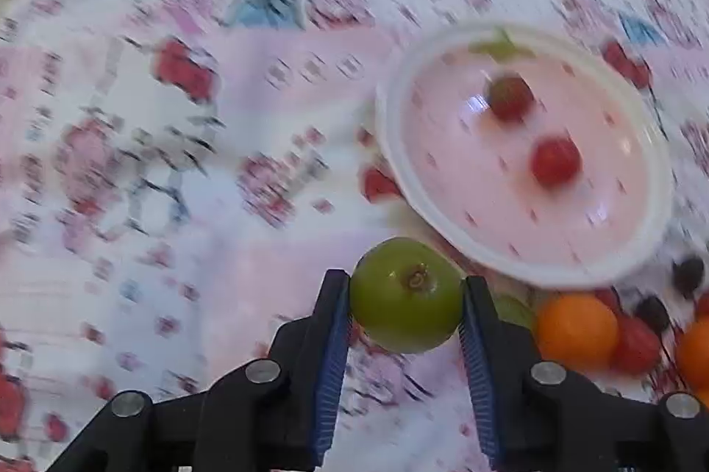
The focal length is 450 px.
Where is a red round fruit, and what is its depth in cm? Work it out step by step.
Pixel: (557, 162)
Endpoints: (543, 138), (566, 184)
Apparent span = √((566 − 543)² + (184 − 138)²) = 51 px
Real span ≈ 3.1 cm
Depth = focal length × real span ÷ apparent span = 450 × 3.1 ÷ 51 = 27.4 cm
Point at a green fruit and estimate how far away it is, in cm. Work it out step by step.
Pixel: (406, 292)
Endpoints: (357, 264), (455, 329)
Apparent span = √((455 − 357)² + (329 − 264)²) = 118 px
Real span ≈ 2.9 cm
Depth = focal length × real span ÷ apparent span = 450 × 2.9 ÷ 118 = 11.1 cm
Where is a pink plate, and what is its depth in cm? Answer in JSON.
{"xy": [463, 166], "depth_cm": 27.0}
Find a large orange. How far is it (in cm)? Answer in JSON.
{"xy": [708, 355], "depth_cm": 18.8}
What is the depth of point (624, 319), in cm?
21.3
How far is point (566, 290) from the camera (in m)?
0.22
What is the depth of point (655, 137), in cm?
28.3
